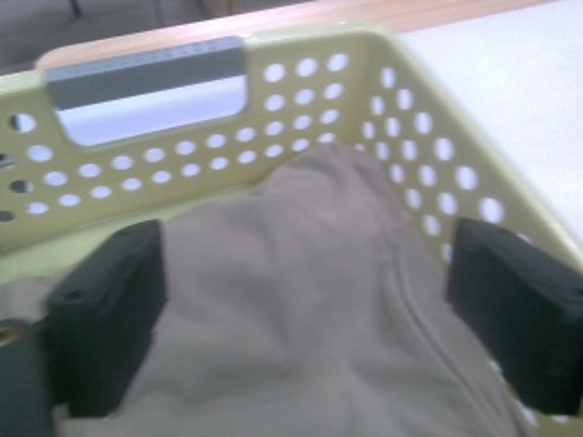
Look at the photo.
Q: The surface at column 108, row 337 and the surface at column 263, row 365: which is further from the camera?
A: the surface at column 263, row 365
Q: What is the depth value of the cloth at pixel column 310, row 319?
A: Maybe 0.156 meters.
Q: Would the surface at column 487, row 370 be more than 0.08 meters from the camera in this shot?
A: Yes.
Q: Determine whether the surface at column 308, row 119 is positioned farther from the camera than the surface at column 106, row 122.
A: Yes.
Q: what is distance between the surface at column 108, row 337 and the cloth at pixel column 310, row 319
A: About 0.100 meters.
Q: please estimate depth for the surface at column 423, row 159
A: 0.167 meters, roughly.
